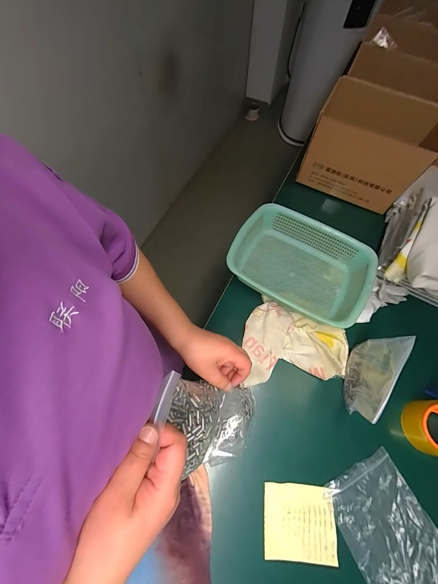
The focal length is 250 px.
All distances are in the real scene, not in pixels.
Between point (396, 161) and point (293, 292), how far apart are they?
1.206 feet

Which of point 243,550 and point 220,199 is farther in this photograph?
point 220,199

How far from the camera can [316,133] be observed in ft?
1.900

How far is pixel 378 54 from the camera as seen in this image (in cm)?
68.0

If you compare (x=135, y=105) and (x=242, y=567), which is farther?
(x=135, y=105)

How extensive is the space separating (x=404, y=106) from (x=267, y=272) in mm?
536

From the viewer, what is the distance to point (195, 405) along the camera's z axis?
11.56 inches

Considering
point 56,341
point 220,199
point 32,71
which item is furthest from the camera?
point 220,199

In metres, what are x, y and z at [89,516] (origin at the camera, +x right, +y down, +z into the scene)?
(-0.098, 0.169, 0.186)

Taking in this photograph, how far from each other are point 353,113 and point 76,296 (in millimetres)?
842

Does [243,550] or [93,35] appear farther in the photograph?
[93,35]

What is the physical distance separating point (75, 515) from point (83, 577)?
0.050 meters

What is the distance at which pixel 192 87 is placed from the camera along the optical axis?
4.292ft

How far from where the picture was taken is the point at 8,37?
124.5 cm

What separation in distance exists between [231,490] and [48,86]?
2.107 metres

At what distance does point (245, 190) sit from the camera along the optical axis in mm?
2029

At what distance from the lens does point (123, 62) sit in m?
1.271

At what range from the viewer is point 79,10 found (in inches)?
44.65

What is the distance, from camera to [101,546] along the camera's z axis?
0.179 m

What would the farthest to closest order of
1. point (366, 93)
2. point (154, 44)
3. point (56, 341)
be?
point (154, 44)
point (366, 93)
point (56, 341)

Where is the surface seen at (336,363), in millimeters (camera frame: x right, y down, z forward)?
(240, 147, 502)

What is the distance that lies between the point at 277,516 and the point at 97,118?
6.754 ft

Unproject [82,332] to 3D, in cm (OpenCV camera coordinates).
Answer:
(-9.9, 3.0, 17.8)
